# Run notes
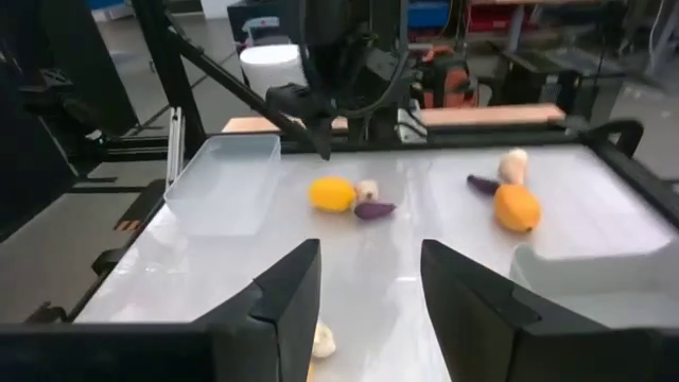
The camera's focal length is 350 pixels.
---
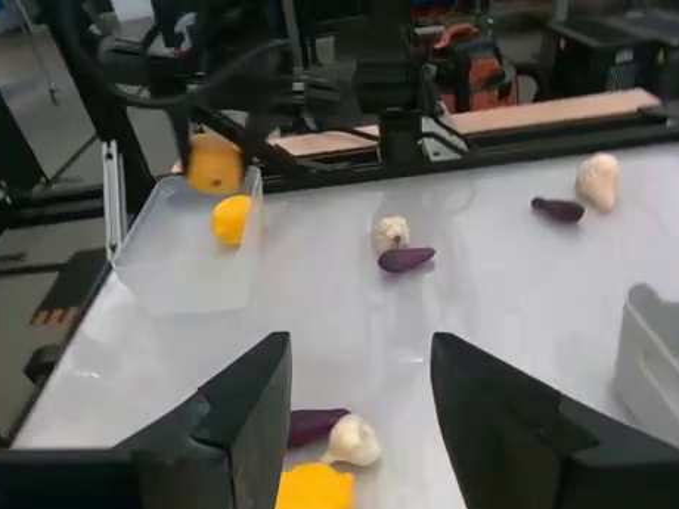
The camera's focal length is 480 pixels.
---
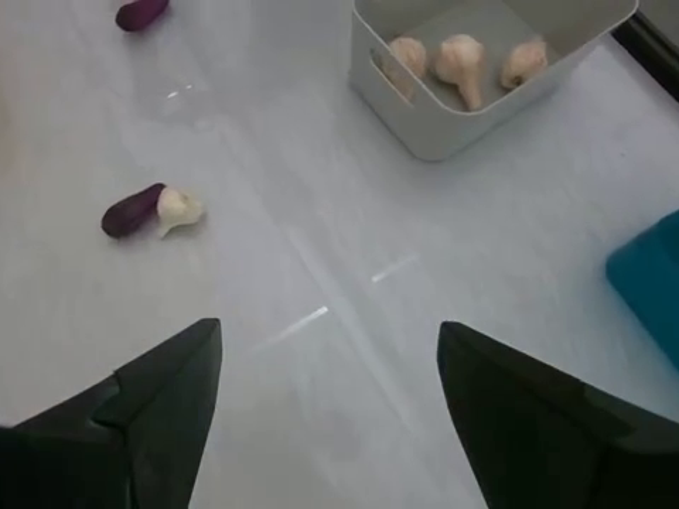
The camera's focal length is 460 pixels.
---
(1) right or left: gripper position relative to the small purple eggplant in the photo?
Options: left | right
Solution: right
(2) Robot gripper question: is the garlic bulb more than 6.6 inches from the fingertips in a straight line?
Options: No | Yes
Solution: Yes
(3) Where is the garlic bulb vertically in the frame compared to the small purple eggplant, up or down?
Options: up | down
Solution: up
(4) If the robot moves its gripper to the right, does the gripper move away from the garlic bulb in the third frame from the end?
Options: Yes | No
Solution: Yes
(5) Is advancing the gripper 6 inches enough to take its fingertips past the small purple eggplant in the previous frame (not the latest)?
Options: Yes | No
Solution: No
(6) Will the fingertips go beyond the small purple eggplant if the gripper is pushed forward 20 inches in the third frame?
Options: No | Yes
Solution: Yes
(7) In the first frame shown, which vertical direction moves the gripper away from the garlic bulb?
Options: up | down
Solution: up
